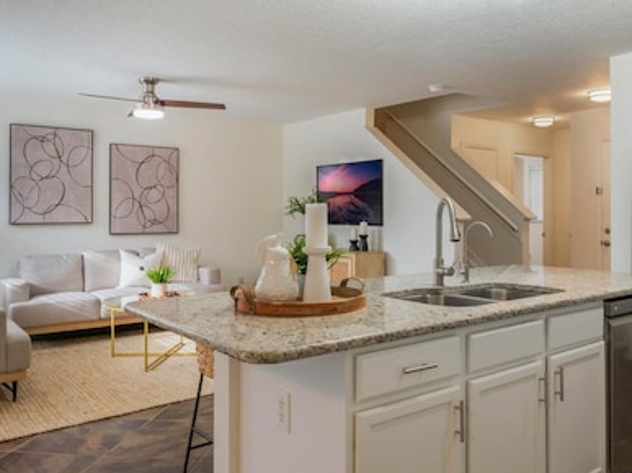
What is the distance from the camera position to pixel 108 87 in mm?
5262

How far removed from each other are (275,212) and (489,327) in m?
5.90

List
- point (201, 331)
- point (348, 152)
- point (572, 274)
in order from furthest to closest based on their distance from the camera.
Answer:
1. point (348, 152)
2. point (572, 274)
3. point (201, 331)

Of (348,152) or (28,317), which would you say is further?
(348,152)

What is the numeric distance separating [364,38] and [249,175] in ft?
13.5

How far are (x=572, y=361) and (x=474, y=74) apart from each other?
293 centimetres

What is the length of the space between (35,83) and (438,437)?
16.4ft

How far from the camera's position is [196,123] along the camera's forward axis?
702 centimetres

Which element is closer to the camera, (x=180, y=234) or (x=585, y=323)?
(x=585, y=323)

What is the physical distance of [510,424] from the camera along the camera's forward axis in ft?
6.74

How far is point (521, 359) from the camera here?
2.09m

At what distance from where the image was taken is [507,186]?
7.82 metres

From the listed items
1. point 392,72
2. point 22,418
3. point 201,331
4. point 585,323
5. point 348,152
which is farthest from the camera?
point 348,152

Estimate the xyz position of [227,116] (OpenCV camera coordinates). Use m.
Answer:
(-1.08, -1.50, 6.95)

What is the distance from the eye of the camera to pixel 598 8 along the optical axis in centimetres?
292

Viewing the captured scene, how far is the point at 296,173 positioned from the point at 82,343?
10.8 feet

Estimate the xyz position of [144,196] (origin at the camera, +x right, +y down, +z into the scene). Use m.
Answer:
(-2.00, -0.48, 6.72)

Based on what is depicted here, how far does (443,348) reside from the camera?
6.01ft

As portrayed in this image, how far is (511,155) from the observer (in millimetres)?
7745

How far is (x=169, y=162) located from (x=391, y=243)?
2.87m

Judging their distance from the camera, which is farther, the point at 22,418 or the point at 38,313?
the point at 38,313

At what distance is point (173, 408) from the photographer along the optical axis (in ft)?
12.4

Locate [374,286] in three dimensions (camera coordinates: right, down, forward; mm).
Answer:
(284, 234, 2645)
